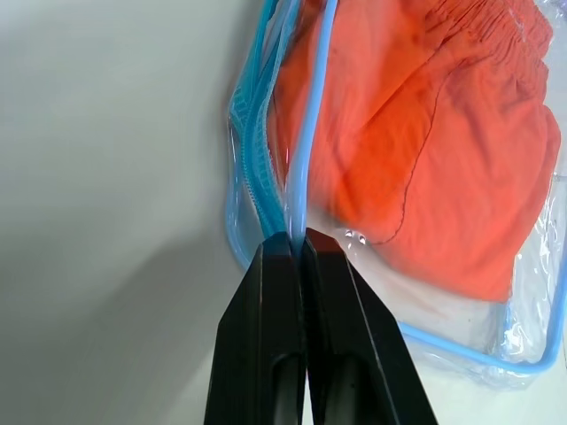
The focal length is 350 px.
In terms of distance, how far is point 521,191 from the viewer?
0.173 meters

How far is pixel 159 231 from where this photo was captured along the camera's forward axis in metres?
0.116

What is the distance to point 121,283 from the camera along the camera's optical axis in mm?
107

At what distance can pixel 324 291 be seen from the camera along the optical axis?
0.067m

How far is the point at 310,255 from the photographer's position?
7.8cm

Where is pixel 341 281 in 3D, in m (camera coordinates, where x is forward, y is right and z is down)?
(0.070, 0.013, 0.014)

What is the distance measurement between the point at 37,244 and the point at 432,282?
0.489 feet

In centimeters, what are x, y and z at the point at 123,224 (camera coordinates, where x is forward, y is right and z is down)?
(11.1, -4.9, 0.4)

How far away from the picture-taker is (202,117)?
0.428ft

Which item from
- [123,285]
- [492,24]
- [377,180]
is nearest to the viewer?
[123,285]

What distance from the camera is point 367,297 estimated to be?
6.8 centimetres

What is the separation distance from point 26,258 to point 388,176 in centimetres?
12.4

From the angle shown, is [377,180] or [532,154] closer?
[377,180]

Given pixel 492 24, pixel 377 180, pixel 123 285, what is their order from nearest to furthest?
pixel 123 285 < pixel 377 180 < pixel 492 24

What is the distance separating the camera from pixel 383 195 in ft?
0.446

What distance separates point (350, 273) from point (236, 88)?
90 mm

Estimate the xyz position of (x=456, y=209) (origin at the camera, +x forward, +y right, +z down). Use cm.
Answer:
(15.7, 8.0, -0.1)

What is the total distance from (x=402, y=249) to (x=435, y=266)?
21 mm

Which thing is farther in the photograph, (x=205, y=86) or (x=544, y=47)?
(x=544, y=47)

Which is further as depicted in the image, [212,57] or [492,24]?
[492,24]

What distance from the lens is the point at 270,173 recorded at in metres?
0.102

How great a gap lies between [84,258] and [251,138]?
0.202 feet

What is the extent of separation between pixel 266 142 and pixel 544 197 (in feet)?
0.537
